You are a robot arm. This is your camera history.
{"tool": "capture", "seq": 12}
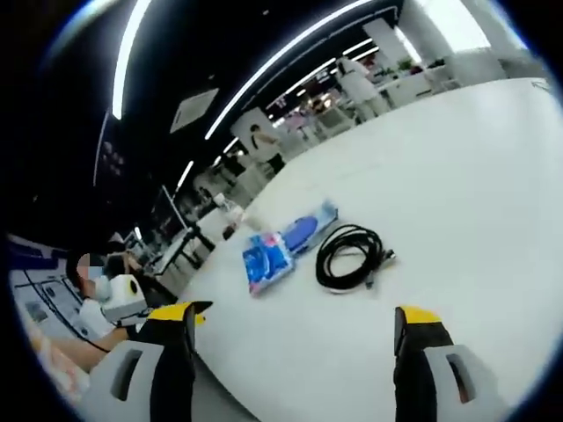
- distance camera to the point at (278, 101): 10.3 ft
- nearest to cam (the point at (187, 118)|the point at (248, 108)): the point at (187, 118)
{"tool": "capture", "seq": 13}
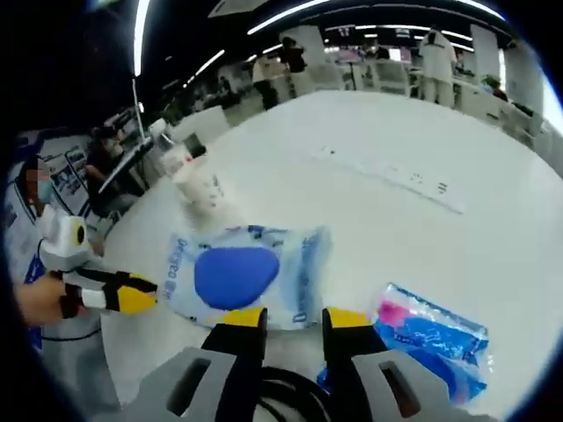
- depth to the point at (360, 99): 1.8 ft
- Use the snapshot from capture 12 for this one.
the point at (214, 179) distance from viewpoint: 16.4 ft
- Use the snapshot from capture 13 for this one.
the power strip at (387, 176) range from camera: 0.8 ft
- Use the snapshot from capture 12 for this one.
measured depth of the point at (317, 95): 9.0 ft
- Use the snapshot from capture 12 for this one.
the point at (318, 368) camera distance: 0.5 ft
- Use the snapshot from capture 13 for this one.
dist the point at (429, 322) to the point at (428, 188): 0.6 ft
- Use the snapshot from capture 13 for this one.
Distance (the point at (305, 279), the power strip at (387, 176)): 0.6 ft
